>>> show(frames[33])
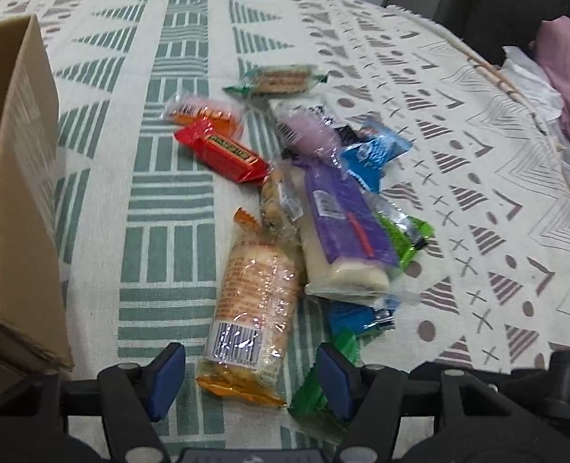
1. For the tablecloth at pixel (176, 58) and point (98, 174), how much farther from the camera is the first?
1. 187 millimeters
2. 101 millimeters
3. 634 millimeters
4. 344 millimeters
2
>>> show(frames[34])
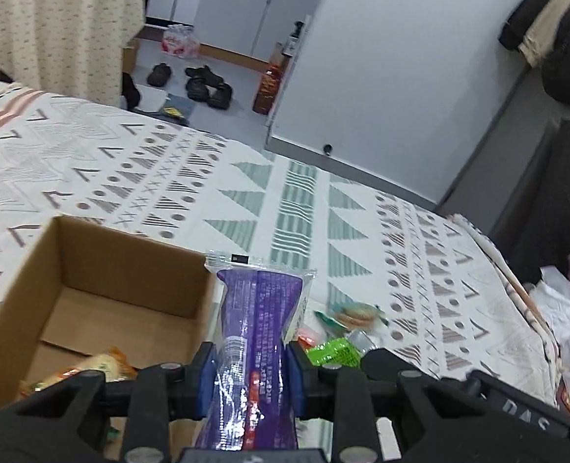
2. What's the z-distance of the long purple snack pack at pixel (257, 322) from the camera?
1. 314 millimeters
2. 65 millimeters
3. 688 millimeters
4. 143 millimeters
4
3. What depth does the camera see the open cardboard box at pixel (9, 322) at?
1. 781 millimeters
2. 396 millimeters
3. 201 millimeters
3
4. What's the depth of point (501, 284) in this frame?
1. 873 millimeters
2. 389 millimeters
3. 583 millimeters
3
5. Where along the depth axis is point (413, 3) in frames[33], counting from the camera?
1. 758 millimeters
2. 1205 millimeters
2
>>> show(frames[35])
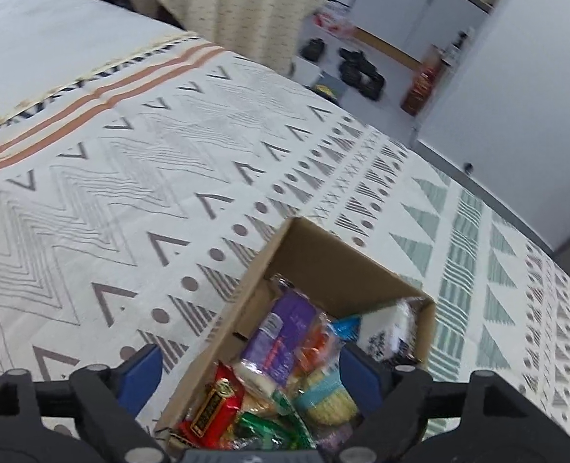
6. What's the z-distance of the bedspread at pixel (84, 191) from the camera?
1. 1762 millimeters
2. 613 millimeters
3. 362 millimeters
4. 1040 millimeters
3
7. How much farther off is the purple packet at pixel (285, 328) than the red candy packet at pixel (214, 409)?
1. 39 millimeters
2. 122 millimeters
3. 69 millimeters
3
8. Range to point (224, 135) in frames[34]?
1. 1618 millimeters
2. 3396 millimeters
1
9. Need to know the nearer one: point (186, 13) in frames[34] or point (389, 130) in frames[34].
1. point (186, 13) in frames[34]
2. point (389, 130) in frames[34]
2
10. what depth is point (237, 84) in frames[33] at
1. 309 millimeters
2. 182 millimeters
1
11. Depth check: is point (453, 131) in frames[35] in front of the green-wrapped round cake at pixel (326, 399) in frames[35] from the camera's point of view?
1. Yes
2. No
2
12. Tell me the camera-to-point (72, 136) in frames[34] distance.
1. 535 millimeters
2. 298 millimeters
1
